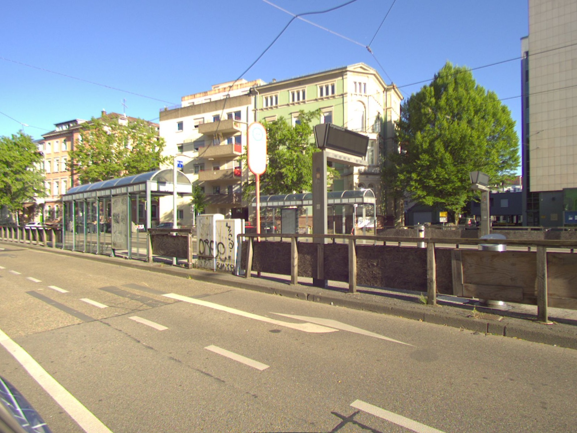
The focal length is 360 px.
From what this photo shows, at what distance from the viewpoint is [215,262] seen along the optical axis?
9.19 m

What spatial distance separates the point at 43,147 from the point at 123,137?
99.1 feet

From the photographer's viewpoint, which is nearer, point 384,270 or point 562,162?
point 384,270

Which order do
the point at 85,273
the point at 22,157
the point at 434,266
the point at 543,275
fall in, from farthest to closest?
the point at 22,157 → the point at 85,273 → the point at 434,266 → the point at 543,275

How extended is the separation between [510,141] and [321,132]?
29.8 metres

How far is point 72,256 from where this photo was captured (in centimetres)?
1464

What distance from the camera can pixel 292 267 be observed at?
738cm

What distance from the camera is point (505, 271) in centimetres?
484

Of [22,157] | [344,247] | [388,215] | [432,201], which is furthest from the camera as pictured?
[22,157]

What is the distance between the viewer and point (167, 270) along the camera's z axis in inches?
386

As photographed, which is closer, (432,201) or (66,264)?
(66,264)

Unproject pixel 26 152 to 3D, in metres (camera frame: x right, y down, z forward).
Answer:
(-41.20, -9.77, 57.49)

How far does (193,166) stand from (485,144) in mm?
32327

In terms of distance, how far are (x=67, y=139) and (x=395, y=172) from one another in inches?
2094

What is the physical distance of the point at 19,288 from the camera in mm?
8142

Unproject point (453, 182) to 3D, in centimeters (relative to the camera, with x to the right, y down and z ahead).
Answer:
(1420, -282, 3060)

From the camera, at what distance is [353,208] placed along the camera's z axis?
20173 millimetres

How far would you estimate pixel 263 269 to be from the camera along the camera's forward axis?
8.03m

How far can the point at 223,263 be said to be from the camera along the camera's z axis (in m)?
8.99

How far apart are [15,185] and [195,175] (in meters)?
29.5

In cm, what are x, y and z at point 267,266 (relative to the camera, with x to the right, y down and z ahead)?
(-46, 108, 798)

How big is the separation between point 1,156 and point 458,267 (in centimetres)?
6570

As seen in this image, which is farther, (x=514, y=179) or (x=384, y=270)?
(x=514, y=179)
